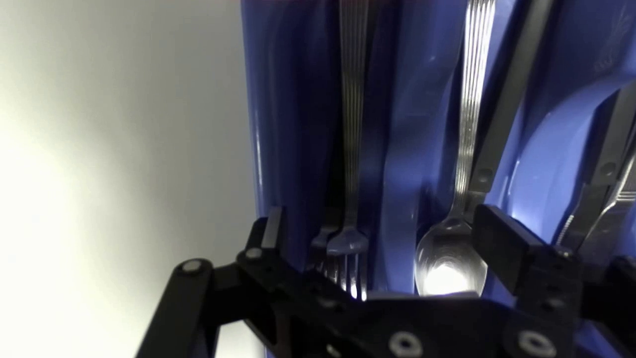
Point (147, 312) sits two hundred fifty-eight millimetres from the camera.
The distance separating the silver spoon at (470, 100) and the dark-handled utensil at (512, 100) is roughly twenty-one millimetres.
The depth of the dark-handled utensil at (512, 100) is one hundred seventy-one millimetres.
In camera coordinates, the ribbed silver fork at (353, 125) has a depth of one hundred eighty-two millimetres.
Measured from the camera, point (581, 198) is one hundred ninety millimetres away.
The distance between the lens and the dark-handled fork at (318, 243) is two hundred ten millimetres.
The silver spoon at (470, 100) lies at roughly one hundred seventy-one millimetres from the camera.
